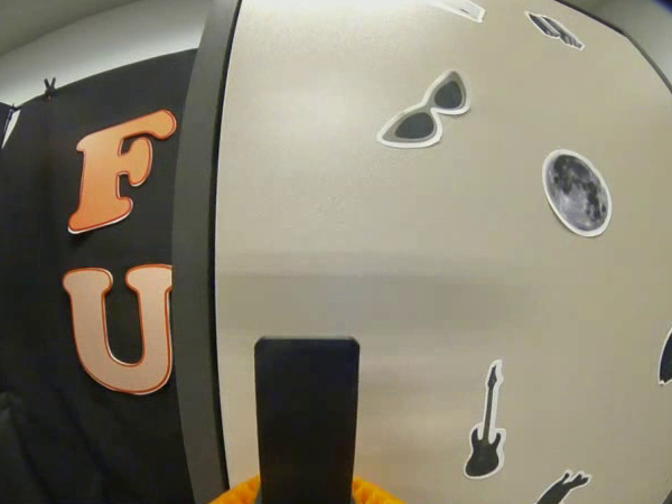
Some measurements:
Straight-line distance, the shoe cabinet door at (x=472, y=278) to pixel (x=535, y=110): 4.3 inches.
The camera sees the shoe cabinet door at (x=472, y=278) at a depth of 5.5 inches.
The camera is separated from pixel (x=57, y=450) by 20.0 inches.
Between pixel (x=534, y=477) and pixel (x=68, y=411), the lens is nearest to pixel (x=534, y=477).
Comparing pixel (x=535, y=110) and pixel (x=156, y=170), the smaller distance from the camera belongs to pixel (x=535, y=110).
